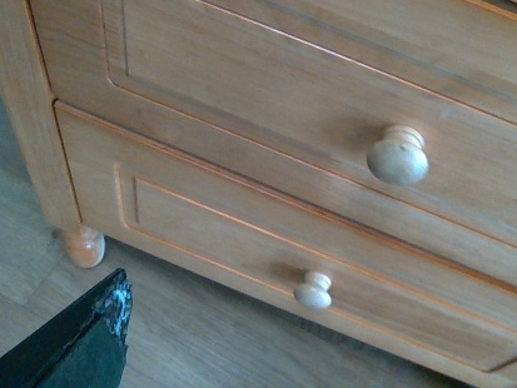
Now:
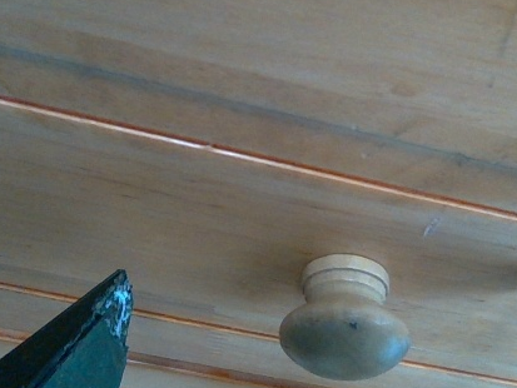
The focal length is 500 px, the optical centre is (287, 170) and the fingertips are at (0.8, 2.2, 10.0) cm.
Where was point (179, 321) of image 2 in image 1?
[310, 165]
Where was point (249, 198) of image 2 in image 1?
[365, 88]
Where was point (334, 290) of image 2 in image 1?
[396, 136]
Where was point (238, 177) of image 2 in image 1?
[363, 76]
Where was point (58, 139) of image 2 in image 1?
[291, 49]
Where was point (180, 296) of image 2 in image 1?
[316, 145]
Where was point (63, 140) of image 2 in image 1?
[293, 50]
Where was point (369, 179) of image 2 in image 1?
[419, 84]
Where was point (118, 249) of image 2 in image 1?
[295, 111]
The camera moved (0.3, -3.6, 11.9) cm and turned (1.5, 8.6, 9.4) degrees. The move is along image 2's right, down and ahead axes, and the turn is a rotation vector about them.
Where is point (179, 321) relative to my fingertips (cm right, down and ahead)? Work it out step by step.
In image 1: (310, 165)
Lens distortion: small
With the camera's turn undone = (310, 165) rotated by (-1.5, -8.6, -9.4) degrees = (235, 181)
Shift in y = 181 - 321 = -140 px
Pixels from centre = 181 - 170 = 11 px
Depth = (focal length * move down - pixels from centre * move ahead) / shift = (500 * (-3.6) - 11 * 11.9) / (-140) = (-1800 - 130.9) / (-140) = -1930.9 / (-140) = 13.8 cm
Right of the camera = (x - centre x) * depth / focal length = (179 - 287) * 13.8 / 500 = -3.0 cm
Down from the camera = (y - centre y) * depth / focal length = (321 - 170) * 13.8 / 500 = 4.2 cm
Offset = (right, down, depth) - fingertips = (-3.0, 4.2, 13.8) - (0.8, 2.2, 10.0) = (-3.8, 2.0, 3.8) cm
Would closing now pinch that exact spot? no
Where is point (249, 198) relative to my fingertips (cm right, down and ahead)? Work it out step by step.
In image 1: (365, 88)
Lens distortion: small
With the camera's turn undone = (365, 88) rotated by (-1.5, -8.6, -9.4) degrees = (276, 97)
Shift in y = 97 - 198 = -101 px
Pixels from centre = 97 - 170 = -73 px
Depth = (focal length * move down - pixels from centre * move ahead) / shift = (500 * (-3.6) - (-73) * 11.9) / (-101) = (-1800 - (-868.7)) / (-101) = -931.3 / (-101) = 9.2 cm
Right of the camera = (x - centre x) * depth / focal length = (249 - 287) * 9.2 / 500 = -0.7 cm
Down from the camera = (y - centre y) * depth / focal length = (198 - 170) * 9.2 / 500 = 0.5 cm
Offset = (right, down, depth) - fingertips = (-0.7, 0.5, 9.2) - (0.8, 2.2, 10.0) = (-1.5, -1.7, -0.8) cm
Would closing now pinch that exact spot? no
